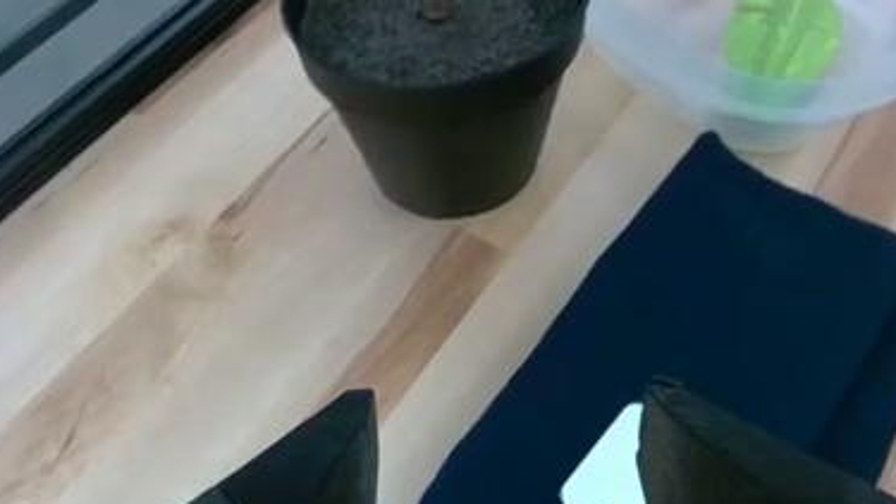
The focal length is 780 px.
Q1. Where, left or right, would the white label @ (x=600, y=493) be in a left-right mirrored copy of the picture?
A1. left

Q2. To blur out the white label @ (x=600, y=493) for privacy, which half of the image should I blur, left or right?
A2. right

